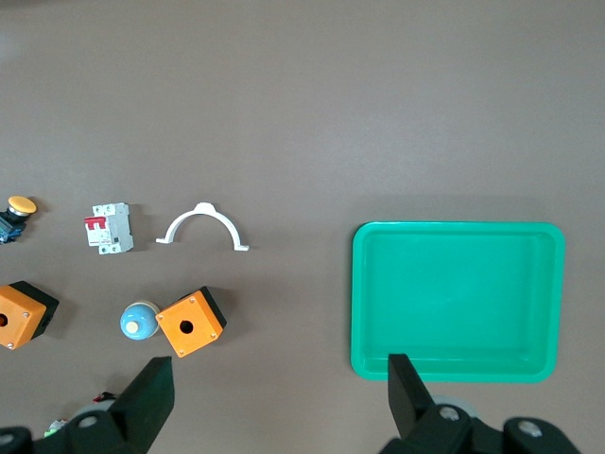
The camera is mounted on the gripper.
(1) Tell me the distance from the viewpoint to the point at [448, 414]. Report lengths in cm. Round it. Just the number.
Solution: 10
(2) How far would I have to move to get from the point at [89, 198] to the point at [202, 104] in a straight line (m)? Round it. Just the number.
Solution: 0.25
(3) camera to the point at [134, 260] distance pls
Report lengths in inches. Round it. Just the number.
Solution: 24
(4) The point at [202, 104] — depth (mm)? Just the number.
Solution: 588
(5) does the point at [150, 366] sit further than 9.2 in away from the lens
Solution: nope
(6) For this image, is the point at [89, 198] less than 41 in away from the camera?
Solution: yep
